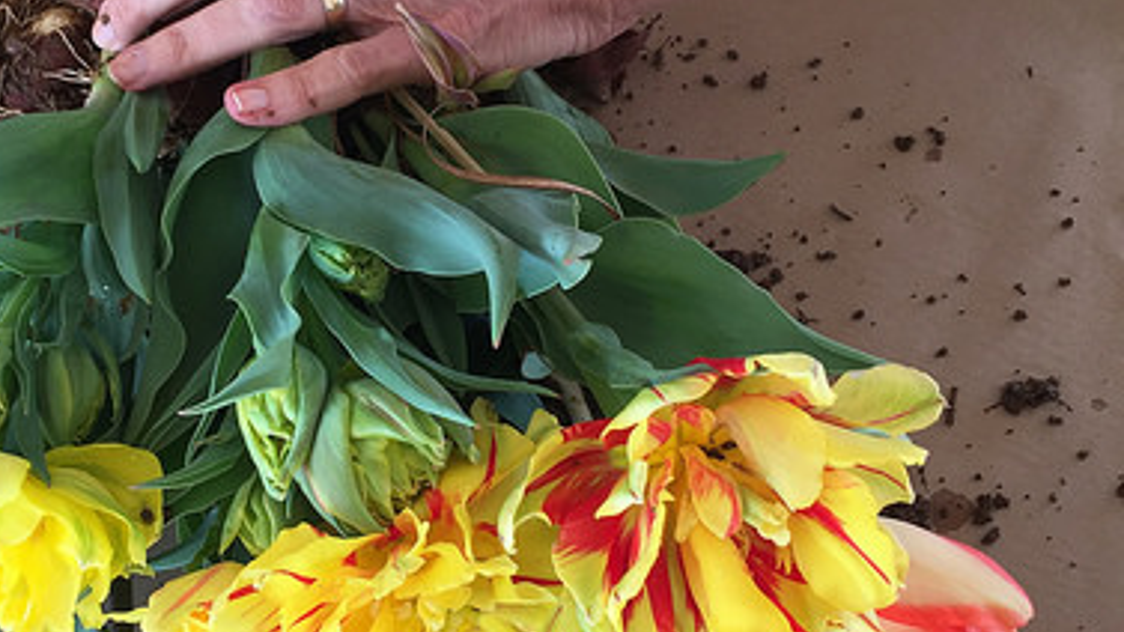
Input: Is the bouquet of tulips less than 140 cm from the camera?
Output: Yes
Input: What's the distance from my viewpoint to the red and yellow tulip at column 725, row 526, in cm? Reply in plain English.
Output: The red and yellow tulip at column 725, row 526 is at a depth of 56.7 cm.
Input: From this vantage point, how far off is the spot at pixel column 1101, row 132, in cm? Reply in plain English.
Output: Seen from the camera, the spot at pixel column 1101, row 132 lies at a depth of 94.3 cm.
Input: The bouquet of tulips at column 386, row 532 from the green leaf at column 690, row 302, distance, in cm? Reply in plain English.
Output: The direct distance between the bouquet of tulips at column 386, row 532 and the green leaf at column 690, row 302 works out to 14.5 cm.
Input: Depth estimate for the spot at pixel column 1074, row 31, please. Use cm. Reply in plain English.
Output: The distance between the lens and the spot at pixel column 1074, row 31 is 95.7 cm.
